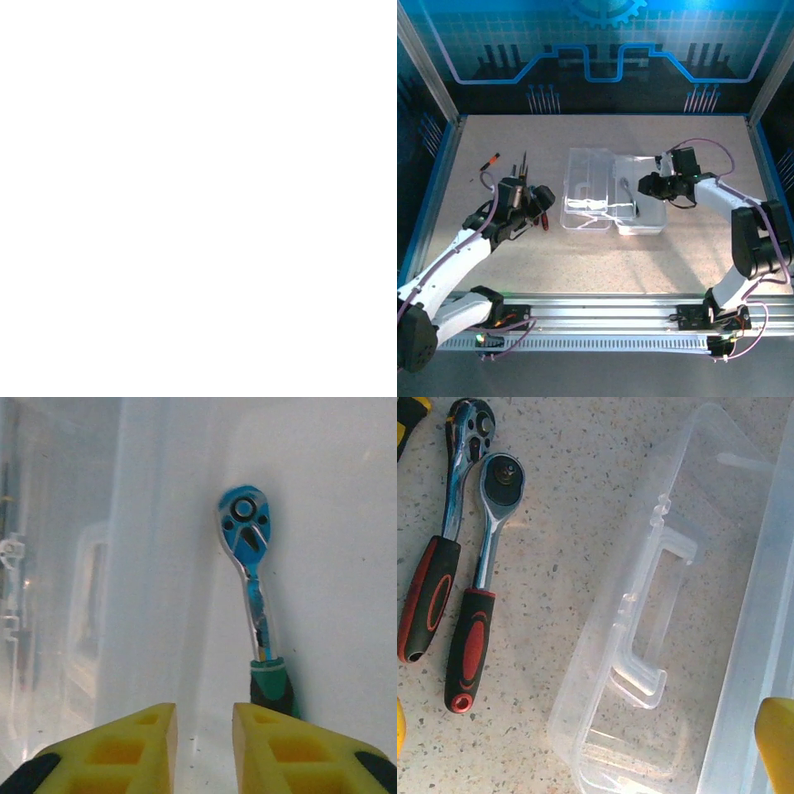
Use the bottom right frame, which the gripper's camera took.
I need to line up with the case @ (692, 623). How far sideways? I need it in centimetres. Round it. Right by 10 cm.
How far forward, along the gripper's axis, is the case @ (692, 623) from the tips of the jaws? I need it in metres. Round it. 0.19 m.
